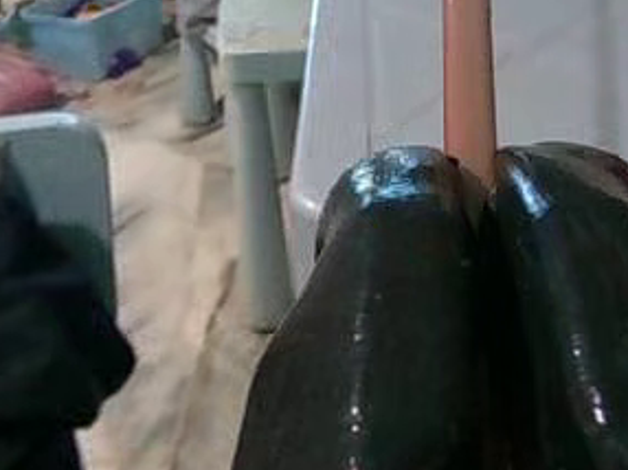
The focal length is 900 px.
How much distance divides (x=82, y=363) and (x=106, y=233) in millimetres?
178

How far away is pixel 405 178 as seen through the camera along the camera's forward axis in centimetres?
8.3

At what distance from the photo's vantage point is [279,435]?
0.206 ft

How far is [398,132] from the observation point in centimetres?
36.4

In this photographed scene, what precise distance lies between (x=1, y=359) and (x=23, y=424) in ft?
0.132

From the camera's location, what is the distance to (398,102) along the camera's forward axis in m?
0.390

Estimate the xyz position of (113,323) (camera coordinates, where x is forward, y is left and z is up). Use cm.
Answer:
(63.1, 13.5, -5.8)

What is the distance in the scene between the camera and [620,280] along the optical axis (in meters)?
0.065

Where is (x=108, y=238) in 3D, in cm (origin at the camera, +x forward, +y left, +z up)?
(68.7, 15.2, 0.0)

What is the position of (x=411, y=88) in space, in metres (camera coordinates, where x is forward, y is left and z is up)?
(0.401, -0.045, 0.067)

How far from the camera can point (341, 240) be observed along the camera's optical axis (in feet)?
0.255

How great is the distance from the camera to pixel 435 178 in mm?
84

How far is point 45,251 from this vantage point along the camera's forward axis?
2.008 ft

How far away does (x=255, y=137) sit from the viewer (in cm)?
128.0
